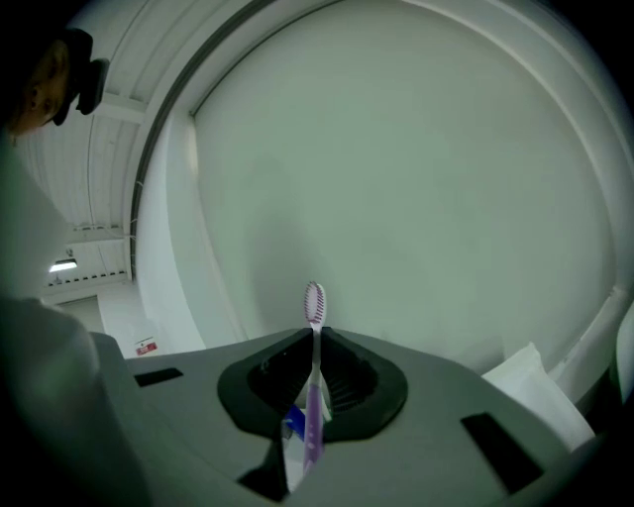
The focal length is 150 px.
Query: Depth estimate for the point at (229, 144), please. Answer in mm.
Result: approx. 500 mm
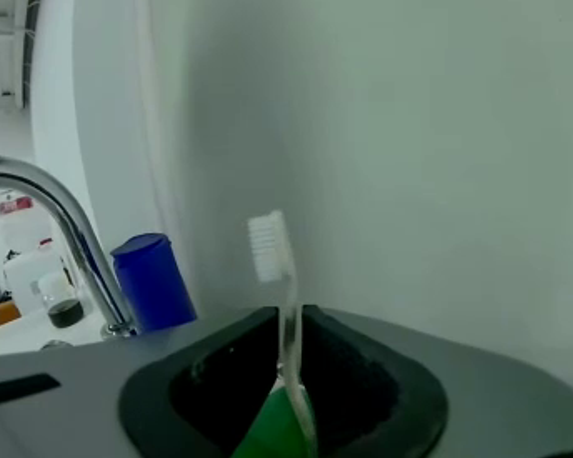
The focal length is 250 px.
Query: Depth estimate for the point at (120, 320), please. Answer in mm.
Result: approx. 189 mm
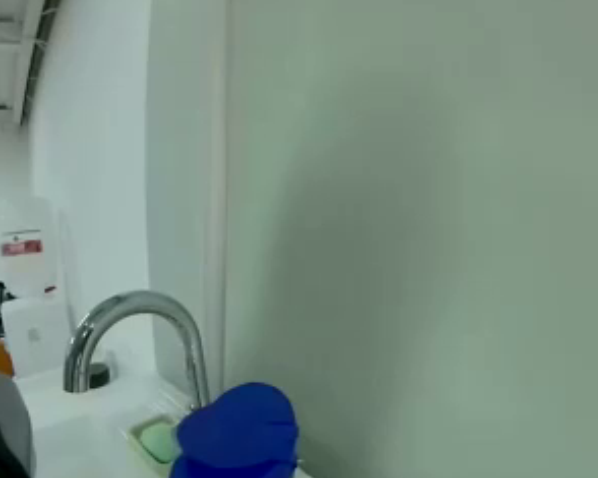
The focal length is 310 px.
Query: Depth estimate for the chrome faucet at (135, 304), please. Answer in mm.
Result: approx. 246 mm
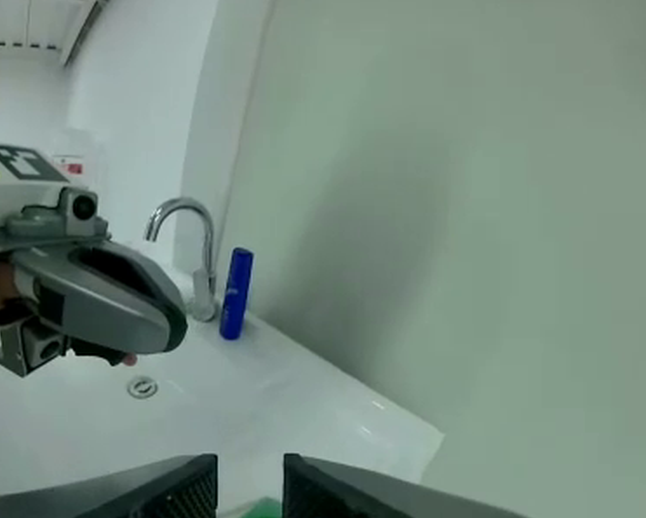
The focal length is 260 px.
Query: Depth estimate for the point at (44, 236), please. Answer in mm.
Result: approx. 114 mm
